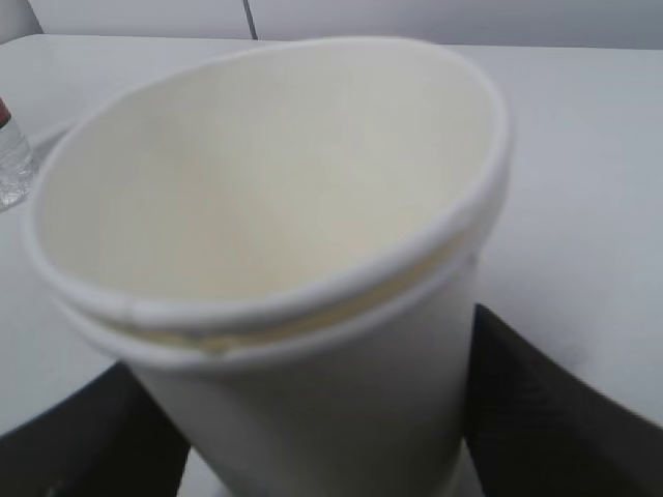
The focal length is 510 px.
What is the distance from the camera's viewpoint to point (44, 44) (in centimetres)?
62.7

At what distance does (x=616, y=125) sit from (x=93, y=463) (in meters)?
0.236

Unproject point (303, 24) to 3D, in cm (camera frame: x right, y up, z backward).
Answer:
(-2.6, 17.4, -43.3)

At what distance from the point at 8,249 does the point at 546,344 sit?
0.235 metres

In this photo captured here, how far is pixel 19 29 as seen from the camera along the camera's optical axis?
67.5 cm

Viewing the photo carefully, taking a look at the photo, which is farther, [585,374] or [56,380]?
[56,380]

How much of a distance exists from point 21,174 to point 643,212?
0.296m

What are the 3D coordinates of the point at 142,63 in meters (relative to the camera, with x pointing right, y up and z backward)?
(-0.172, 0.149, -0.460)

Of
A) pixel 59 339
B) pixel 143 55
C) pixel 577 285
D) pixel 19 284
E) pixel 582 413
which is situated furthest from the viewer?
pixel 143 55

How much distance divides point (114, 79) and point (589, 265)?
1.343 feet

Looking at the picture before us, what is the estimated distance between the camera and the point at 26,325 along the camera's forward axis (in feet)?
0.635

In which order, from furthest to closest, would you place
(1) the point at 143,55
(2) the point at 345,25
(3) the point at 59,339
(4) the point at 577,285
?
(1) the point at 143,55 > (2) the point at 345,25 > (3) the point at 59,339 > (4) the point at 577,285

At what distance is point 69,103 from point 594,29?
38.3 cm

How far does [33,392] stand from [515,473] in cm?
14.9

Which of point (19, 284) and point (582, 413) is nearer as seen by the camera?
point (582, 413)

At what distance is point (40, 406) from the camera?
0.525ft

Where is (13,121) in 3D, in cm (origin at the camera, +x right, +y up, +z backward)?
(-17.2, 5.8, -27.5)

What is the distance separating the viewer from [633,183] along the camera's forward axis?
19.2 cm

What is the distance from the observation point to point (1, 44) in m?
0.677

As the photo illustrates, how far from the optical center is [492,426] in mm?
96

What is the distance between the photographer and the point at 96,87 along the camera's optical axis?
0.428 m

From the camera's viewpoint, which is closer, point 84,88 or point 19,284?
point 19,284

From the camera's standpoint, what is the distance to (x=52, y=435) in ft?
0.229
